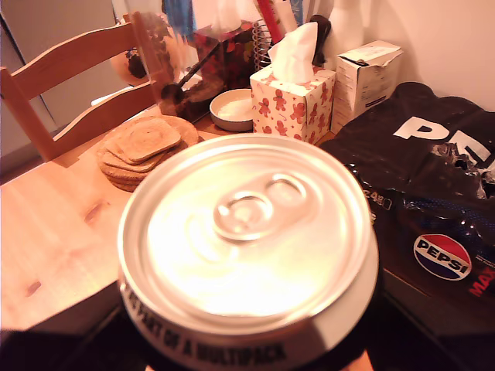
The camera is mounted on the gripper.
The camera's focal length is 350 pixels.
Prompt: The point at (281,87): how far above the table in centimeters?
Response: 12.4 cm.

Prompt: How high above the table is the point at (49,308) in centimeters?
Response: 0.0 cm.

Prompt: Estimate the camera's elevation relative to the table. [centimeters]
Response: 39.6 cm.

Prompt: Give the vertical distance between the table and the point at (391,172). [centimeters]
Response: 11.5 cm.

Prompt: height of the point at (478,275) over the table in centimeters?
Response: 7.0 cm.

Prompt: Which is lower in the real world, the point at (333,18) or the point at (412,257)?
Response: The point at (412,257).

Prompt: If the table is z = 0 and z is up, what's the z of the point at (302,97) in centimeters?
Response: 12.0 cm.

